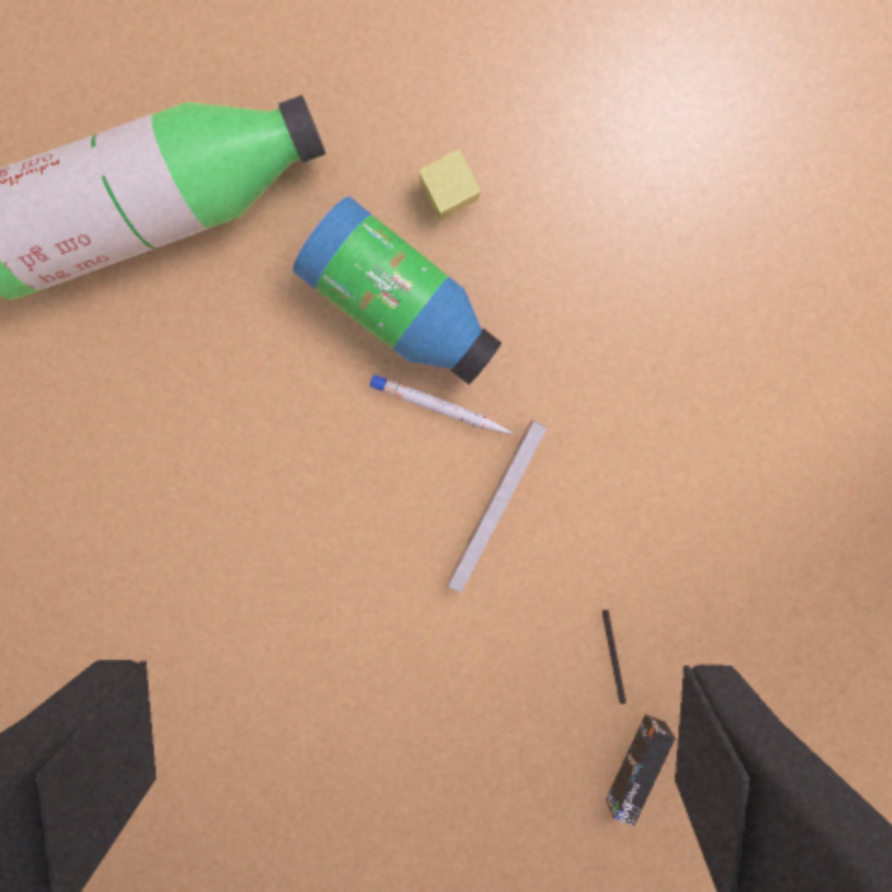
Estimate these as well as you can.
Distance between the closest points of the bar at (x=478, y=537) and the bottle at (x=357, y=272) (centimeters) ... 4.3
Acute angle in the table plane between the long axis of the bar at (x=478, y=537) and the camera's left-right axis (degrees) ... 63
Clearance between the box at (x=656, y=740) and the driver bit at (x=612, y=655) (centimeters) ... 1.6
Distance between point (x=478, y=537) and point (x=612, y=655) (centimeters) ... 11.6
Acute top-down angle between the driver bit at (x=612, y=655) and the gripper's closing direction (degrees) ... 77
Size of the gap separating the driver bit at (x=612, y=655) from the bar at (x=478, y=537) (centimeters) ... 8.6
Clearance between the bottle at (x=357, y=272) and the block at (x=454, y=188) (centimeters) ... 2.4
